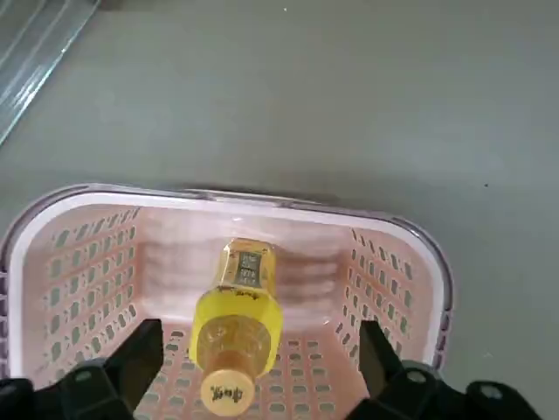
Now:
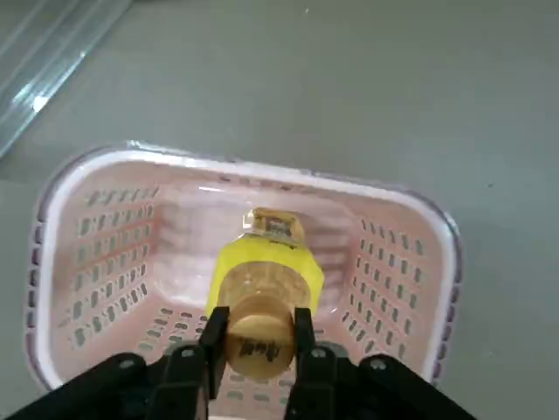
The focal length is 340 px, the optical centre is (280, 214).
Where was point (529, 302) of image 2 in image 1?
[528, 302]
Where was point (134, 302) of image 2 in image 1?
[122, 326]
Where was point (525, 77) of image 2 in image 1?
[521, 70]
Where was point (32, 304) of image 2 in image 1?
[5, 356]
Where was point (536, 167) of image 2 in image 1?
[534, 164]
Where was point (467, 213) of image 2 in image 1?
[463, 216]
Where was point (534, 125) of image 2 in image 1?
[532, 120]
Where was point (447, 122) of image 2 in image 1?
[439, 122]
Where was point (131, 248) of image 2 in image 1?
[114, 274]
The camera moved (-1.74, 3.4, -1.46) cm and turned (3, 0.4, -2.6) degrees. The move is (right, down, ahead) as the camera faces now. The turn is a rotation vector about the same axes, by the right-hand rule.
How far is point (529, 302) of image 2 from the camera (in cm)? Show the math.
Same point in image 1: (528, 302)
Lens distortion: small
Without the rotation = (528, 302) rotated by (-3, -0.4, 2.6) degrees = (524, 332)
Parallax in y = 332 - 302 = 30 px
Pixels from centre = 332 - 214 = 118 px
Depth = (focal length · move down - pixels from centre · move ahead) / parallax = (340 · 3.4 - 118 · (-1.46)) / 30 = (1156 - (-172.28)) / 30 = 1328.28 / 30 = 44.3 cm
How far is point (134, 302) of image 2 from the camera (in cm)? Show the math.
Same point in image 1: (122, 326)
Lens distortion: small
Without the rotation = (122, 326) rotated by (-3, -0.4, 2.6) degrees = (111, 339)
Parallax in y = 339 - 302 = 37 px
Pixels from centre = 339 - 214 = 125 px
Depth = (focal length · move down - pixels from centre · move ahead) / parallax = (340 · 3.4 - 125 · (-1.46)) / 37 = (1156 - (-182.5)) / 37 = 1338.5 / 37 = 36.2 cm
